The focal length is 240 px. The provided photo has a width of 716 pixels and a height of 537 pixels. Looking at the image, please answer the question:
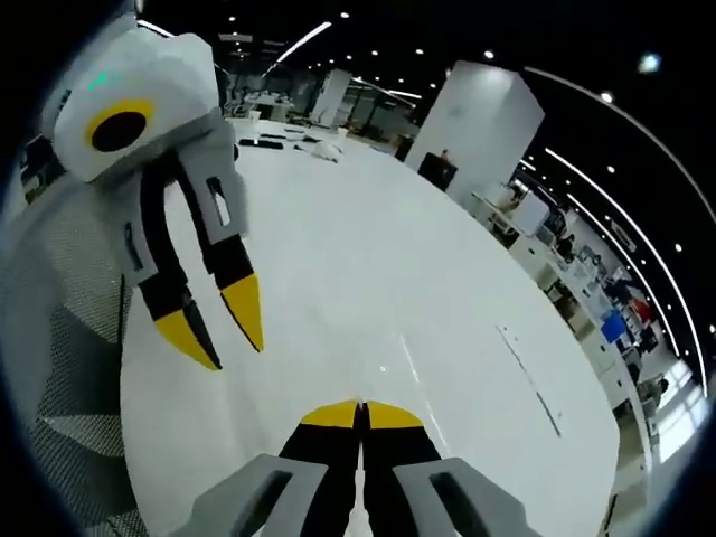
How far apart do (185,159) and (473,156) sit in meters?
2.729

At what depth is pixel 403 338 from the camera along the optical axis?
0.301 meters

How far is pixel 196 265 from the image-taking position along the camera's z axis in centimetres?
24.4

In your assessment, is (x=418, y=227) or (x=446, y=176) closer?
(x=418, y=227)

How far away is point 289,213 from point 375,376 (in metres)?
0.324

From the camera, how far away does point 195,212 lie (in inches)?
3.71

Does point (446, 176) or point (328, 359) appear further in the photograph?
point (446, 176)

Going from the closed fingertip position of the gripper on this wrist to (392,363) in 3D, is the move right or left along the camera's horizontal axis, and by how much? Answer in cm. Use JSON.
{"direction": "right", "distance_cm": 2.8}

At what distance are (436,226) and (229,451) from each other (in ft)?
2.406

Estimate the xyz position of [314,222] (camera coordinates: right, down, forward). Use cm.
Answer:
(-8.1, -11.8, 42.1)

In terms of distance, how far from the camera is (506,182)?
2.473 metres

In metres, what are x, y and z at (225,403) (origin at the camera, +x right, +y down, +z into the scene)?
(-0.113, 0.100, 0.160)

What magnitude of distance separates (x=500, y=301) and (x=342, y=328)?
44.7 cm

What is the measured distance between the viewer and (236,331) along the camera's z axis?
214 mm

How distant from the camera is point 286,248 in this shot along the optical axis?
1.103ft

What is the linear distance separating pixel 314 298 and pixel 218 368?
0.569ft

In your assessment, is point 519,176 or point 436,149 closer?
point 436,149

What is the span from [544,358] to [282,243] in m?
0.622

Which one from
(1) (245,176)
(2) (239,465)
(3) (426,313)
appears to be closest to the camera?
(2) (239,465)

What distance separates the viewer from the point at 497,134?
1.885 m

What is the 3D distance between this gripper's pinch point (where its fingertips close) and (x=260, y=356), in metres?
0.133

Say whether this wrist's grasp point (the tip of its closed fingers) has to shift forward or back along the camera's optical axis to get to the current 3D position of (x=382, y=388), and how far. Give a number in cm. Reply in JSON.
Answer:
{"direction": "forward", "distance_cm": 10.7}

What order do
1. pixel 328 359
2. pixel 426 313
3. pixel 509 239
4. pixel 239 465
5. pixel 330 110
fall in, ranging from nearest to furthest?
1. pixel 239 465
2. pixel 328 359
3. pixel 426 313
4. pixel 509 239
5. pixel 330 110

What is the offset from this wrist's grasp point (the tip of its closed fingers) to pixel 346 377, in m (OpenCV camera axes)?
(-0.024, 0.038, 0.101)

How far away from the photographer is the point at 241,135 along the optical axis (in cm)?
71.7

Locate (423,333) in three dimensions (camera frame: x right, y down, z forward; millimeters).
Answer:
(92, 68, 322)

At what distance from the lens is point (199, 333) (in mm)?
110
